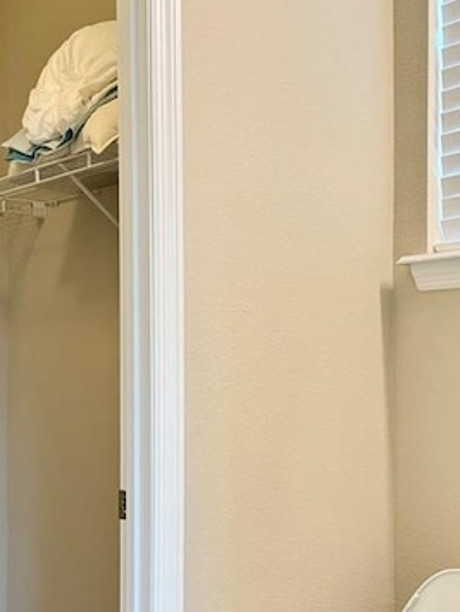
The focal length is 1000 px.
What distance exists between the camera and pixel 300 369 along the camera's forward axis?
2161 millimetres

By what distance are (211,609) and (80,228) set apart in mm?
1798

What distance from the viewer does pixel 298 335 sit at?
2.17 metres

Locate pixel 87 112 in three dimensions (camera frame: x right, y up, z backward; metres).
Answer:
(-0.39, 0.53, -2.90)

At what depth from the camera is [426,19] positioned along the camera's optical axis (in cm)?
229

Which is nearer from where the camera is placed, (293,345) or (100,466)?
(293,345)

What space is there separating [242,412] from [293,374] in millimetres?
161

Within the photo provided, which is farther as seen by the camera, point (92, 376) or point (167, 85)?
point (92, 376)

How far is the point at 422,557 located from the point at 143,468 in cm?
72

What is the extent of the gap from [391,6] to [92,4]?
54.0 inches

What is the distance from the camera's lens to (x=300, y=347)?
7.10ft

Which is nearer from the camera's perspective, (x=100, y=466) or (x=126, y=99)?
(x=126, y=99)

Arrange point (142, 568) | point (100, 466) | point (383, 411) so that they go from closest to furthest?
point (142, 568) → point (383, 411) → point (100, 466)

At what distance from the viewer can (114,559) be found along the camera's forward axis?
127 inches

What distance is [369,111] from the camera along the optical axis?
2321mm

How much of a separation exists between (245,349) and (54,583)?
184 centimetres

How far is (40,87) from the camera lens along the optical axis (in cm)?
310

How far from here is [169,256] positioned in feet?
6.43

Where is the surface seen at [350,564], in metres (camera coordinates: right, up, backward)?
(0.27, -0.59, -2.22)

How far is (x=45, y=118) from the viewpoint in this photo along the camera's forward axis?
3021 mm

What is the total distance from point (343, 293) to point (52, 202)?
1654 millimetres

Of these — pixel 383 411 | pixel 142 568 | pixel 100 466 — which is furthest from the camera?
pixel 100 466

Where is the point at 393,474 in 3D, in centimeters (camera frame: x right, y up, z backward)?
(38, -40, -230)
